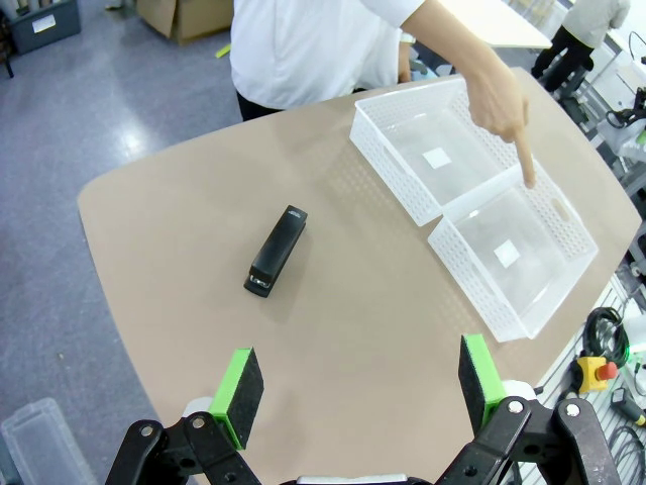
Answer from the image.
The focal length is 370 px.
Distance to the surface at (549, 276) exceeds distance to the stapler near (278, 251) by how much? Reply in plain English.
Compared with the stapler near (278, 251), the surface at (549, 276) is farther from the lens by 15.5 cm.

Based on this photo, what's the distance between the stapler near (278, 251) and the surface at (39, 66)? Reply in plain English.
The distance of the stapler near (278, 251) from the surface at (39, 66) is about 244.8 cm.

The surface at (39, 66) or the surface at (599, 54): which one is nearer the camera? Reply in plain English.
Weighing the surface at (39, 66) against the surface at (599, 54) for camera distance, the nearer is the surface at (39, 66).

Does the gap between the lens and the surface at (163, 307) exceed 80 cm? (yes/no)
No.

